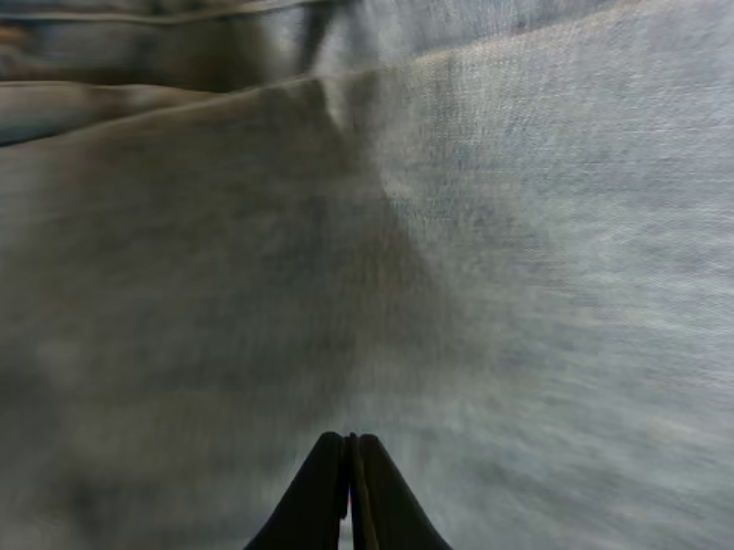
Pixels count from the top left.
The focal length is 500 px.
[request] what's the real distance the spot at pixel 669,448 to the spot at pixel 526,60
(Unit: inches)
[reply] 4.5 inches
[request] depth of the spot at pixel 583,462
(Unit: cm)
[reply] 15.3 centimetres
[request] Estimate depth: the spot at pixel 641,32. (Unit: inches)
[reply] 4.8 inches
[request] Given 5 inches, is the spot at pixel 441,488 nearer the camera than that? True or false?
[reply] False
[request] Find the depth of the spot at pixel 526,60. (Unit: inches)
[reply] 5.5 inches
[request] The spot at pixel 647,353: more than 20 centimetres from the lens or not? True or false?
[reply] False
